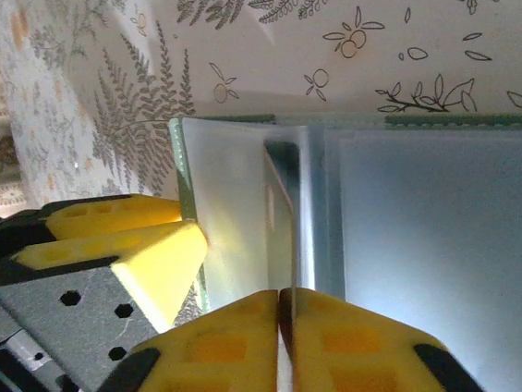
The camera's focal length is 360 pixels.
In which direction and by how much should the end effector translate sideways to align with the fern-printed table cover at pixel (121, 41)? Tell me briefly. I'd say 0.091 meters to the left.
Compute the distance along the gripper's forward axis from the finger tips to the fern-printed table cover. Tell me briefly. Looks like 0.148 meters.
Which direction, up or down in its own view, must the hand go to point right at the fern-printed table cover? Tell me briefly. Move up in the image.
